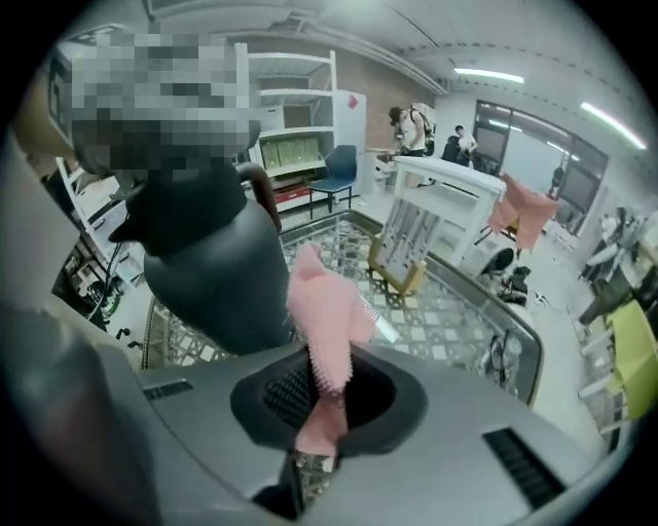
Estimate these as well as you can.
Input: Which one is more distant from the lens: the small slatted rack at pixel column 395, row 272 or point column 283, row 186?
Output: point column 283, row 186
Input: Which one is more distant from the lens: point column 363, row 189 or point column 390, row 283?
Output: point column 363, row 189
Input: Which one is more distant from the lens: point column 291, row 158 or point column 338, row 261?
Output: point column 291, row 158
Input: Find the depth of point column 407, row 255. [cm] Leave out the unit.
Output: 23.4
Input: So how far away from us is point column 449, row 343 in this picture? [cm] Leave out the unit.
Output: 19.0
